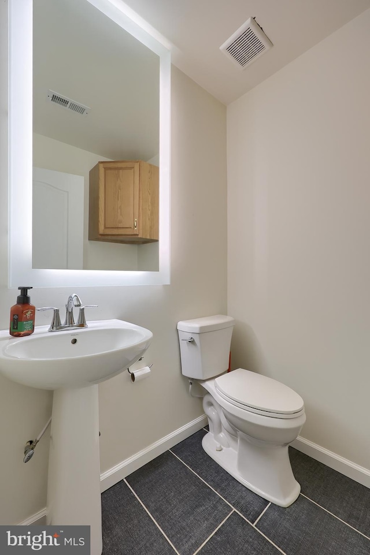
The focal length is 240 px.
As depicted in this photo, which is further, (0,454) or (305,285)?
(305,285)

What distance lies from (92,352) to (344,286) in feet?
4.37

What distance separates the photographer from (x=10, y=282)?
965mm

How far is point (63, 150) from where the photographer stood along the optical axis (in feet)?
3.73

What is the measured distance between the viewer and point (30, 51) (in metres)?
1.01

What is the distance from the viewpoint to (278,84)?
1.59 meters

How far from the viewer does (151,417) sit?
4.66ft

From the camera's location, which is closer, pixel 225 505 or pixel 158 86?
pixel 225 505

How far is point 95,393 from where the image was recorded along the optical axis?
0.93m

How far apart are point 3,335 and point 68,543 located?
77 centimetres

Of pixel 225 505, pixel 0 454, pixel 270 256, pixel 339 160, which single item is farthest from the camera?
pixel 270 256

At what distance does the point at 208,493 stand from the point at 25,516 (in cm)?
79

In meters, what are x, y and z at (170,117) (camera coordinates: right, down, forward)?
(-0.09, -1.00, 1.52)

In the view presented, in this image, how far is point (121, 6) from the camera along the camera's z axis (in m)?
1.25

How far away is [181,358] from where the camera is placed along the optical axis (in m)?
1.57

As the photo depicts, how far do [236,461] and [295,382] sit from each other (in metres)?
0.57

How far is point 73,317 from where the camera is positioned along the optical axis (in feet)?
3.50

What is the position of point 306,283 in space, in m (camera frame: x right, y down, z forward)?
(0.74, 0.04, 1.48)

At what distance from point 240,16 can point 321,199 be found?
1.06 meters

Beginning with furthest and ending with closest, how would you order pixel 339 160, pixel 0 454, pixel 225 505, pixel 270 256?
pixel 270 256, pixel 339 160, pixel 225 505, pixel 0 454

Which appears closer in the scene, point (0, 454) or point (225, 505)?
point (0, 454)

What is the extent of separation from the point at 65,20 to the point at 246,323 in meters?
1.96

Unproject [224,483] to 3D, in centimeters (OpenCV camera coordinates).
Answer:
(20, 106, 125)
